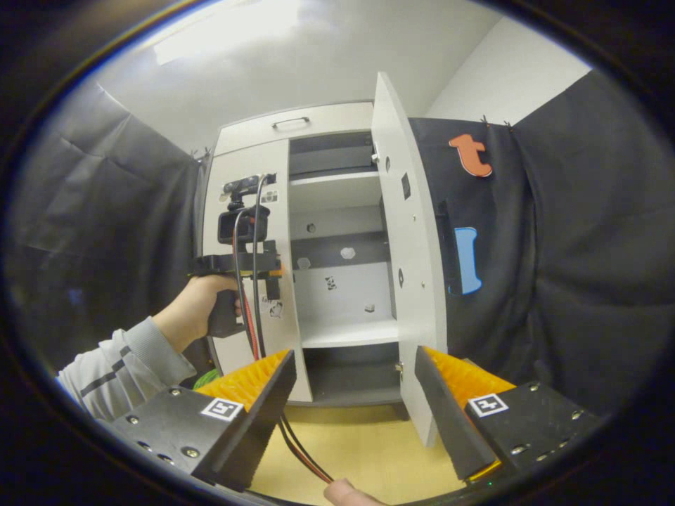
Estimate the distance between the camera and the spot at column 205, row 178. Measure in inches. approx. 20.7 inches
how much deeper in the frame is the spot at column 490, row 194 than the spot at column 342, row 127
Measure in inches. approx. 11.4 inches
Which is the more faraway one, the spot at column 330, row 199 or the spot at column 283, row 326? the spot at column 330, row 199
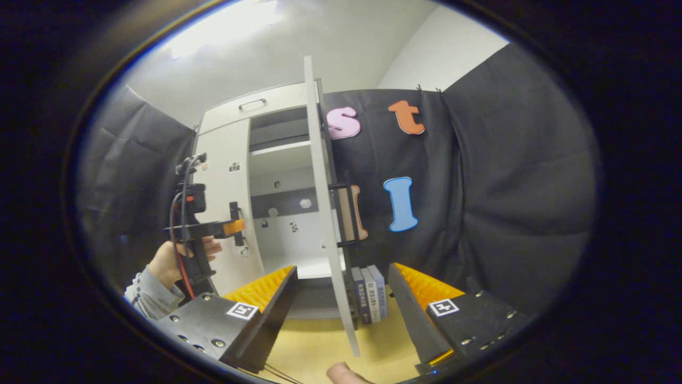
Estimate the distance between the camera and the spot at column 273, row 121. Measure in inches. approx. 23.8 inches
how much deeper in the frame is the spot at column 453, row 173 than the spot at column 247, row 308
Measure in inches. approx. 31.5 inches
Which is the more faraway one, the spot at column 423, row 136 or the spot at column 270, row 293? the spot at column 423, row 136
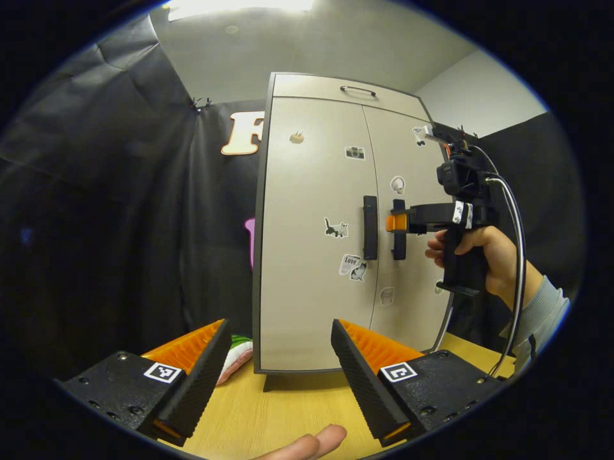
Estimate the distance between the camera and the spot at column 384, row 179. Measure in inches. approx. 17.0 inches
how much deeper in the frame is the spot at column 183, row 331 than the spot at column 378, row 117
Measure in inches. approx. 9.7 inches
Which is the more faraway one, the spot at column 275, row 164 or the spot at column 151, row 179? the spot at column 151, row 179
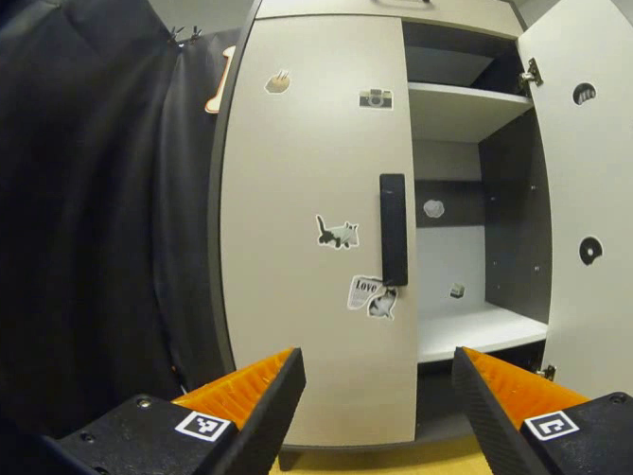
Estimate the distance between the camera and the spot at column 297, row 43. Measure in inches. approx. 14.3 inches
